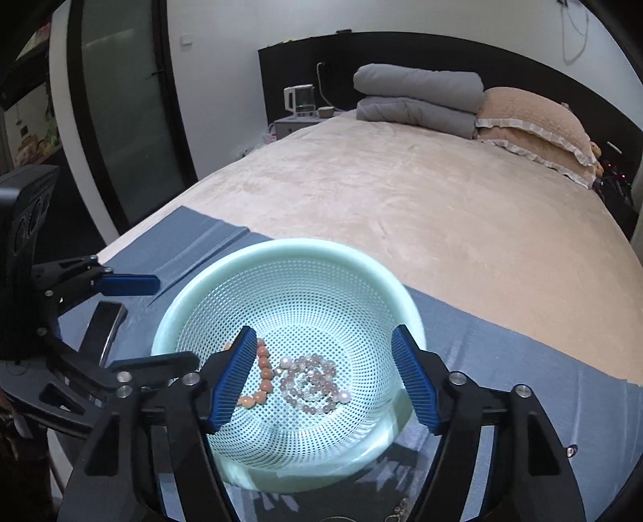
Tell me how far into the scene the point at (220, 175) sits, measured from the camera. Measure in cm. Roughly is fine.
roughly 62 centimetres
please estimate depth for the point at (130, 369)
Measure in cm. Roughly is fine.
roughly 9 centimetres
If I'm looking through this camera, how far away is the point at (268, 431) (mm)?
roughly 175 millimetres
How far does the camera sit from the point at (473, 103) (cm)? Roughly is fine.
roughly 77 centimetres
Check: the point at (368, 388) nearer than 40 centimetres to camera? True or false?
true
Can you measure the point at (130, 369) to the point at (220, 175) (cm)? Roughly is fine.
roughly 64 centimetres
